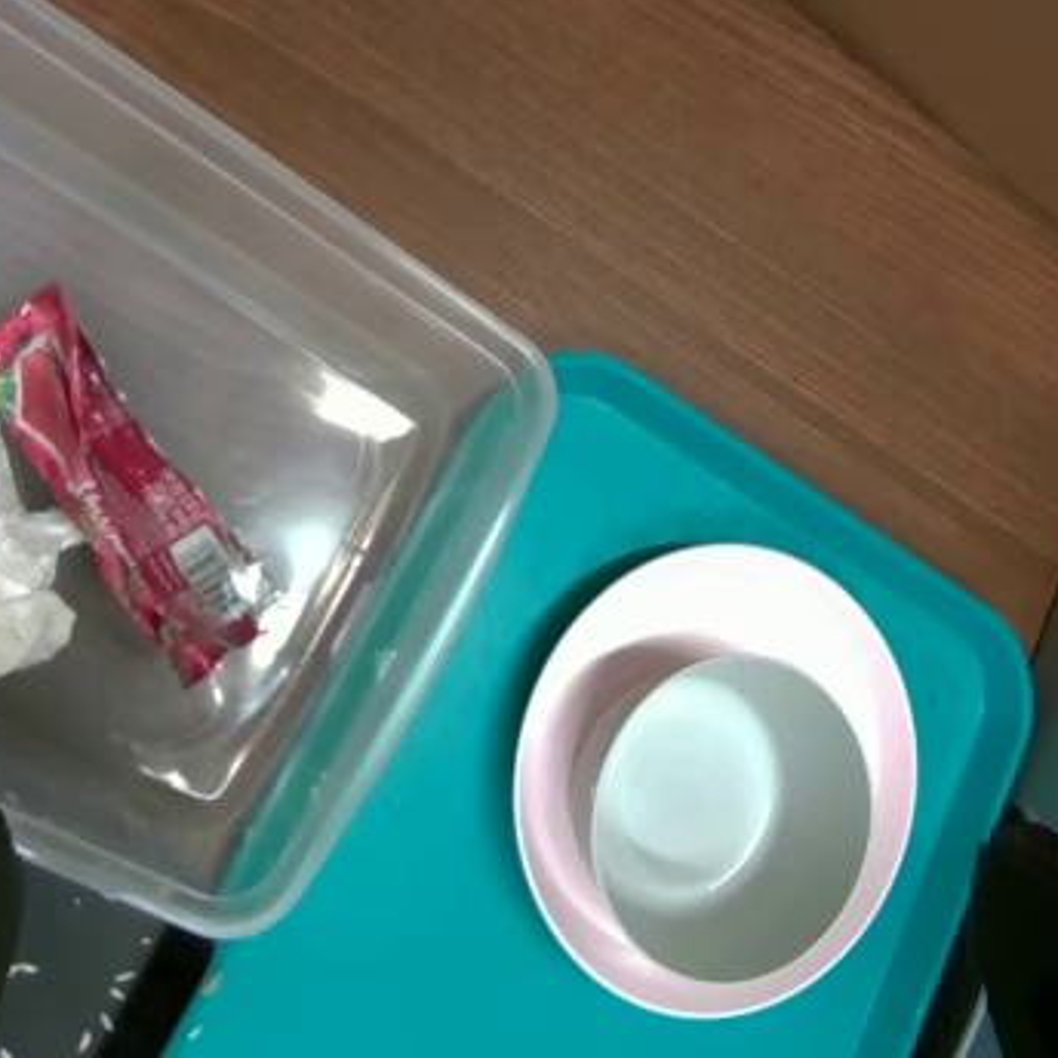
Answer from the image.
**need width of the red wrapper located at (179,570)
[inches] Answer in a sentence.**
Width-wise, the red wrapper located at (179,570) comes in at 1.3 in.

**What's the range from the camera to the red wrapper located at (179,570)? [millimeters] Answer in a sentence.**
Relative to the camera, the red wrapper located at (179,570) sits at a depth of 321 mm.

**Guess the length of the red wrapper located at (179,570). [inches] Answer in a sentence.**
The estimated length of the red wrapper located at (179,570) is 5.0 in.

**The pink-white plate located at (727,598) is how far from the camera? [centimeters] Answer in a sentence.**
The pink-white plate located at (727,598) has a depth from the camera of 41.6 cm.

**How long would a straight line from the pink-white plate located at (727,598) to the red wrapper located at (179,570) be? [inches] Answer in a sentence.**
The distance from the pink-white plate located at (727,598) to the red wrapper located at (179,570) is 8.6 in.

